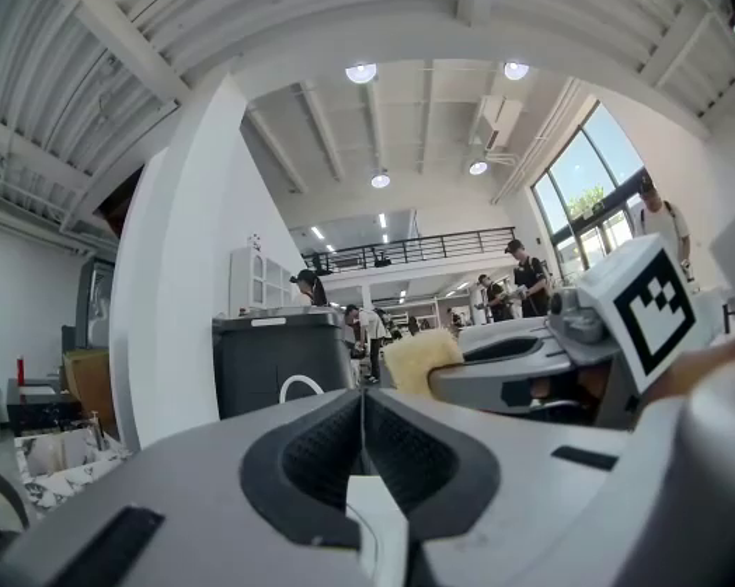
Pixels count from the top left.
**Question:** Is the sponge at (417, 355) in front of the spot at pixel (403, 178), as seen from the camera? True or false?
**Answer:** True

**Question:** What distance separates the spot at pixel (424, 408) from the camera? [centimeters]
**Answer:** 8.4 cm

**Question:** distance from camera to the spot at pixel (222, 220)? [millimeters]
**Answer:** 1894 mm

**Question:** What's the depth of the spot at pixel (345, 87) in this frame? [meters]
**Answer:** 3.502 m

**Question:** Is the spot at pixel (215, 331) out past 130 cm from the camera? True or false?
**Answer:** False

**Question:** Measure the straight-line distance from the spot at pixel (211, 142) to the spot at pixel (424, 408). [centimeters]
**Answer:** 120.1 cm

